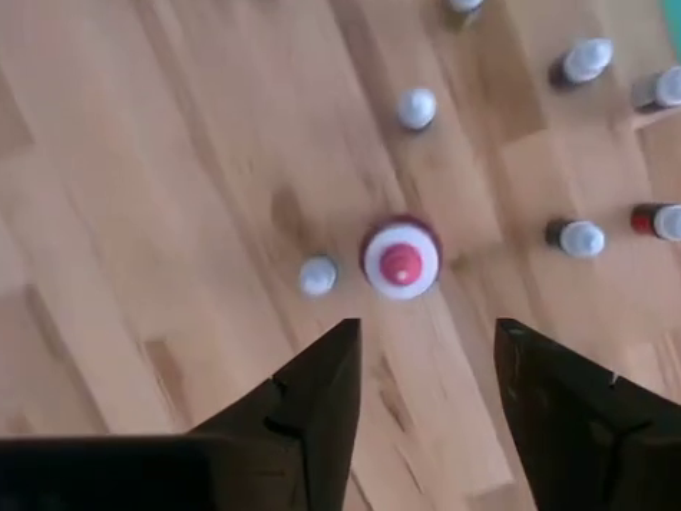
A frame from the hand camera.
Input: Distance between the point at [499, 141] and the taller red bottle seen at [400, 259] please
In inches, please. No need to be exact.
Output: approximately 5 inches
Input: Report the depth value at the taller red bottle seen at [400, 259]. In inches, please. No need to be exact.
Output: approximately 6 inches
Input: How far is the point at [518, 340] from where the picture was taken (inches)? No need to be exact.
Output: approximately 3 inches
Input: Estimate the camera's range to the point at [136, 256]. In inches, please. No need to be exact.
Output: approximately 11 inches
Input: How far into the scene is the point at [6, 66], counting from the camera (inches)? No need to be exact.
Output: approximately 11 inches
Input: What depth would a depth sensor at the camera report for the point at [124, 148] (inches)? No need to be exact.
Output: approximately 11 inches
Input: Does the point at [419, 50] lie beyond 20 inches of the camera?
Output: no
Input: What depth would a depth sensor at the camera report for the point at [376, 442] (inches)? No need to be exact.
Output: approximately 11 inches
